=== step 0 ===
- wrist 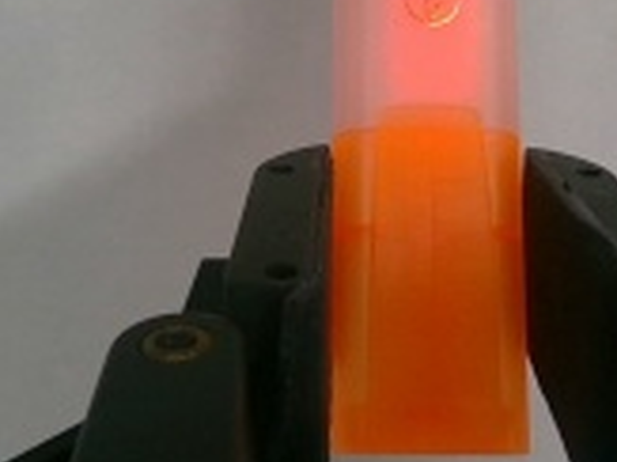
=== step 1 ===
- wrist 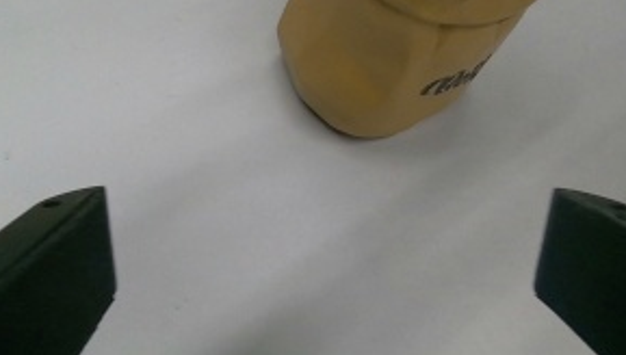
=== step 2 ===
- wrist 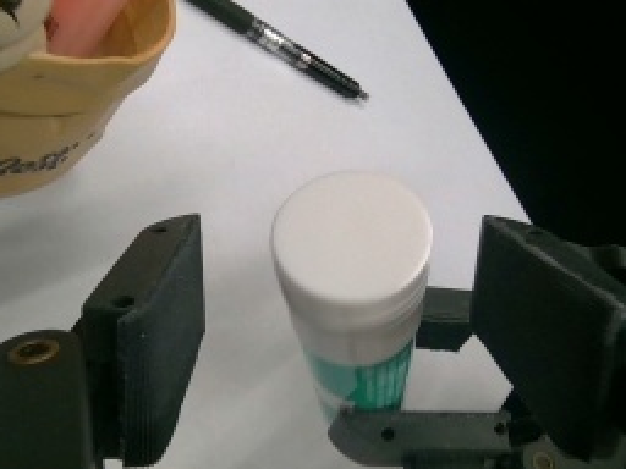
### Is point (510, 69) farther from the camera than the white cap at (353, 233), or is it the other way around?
point (510, 69)

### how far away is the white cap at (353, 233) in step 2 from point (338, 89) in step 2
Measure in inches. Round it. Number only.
11

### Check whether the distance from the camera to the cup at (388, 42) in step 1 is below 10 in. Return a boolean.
True

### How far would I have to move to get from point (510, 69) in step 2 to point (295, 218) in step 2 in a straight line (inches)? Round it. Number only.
24

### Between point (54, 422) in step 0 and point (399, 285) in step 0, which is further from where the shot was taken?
point (54, 422) in step 0

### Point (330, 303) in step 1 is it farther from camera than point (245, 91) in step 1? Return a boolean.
False

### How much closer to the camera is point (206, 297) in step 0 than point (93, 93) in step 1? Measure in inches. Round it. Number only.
4

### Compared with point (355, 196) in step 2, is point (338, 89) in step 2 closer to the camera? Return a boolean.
False

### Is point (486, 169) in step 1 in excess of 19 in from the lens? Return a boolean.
False

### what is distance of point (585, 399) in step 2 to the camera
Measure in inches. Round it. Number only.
3

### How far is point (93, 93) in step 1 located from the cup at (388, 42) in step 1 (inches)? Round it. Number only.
4

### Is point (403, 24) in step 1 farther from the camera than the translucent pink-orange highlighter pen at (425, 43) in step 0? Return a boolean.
True

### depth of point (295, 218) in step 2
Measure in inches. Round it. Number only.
4

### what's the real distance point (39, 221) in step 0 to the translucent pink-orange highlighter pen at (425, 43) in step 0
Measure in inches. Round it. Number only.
3

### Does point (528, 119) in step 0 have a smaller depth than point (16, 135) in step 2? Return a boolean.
False

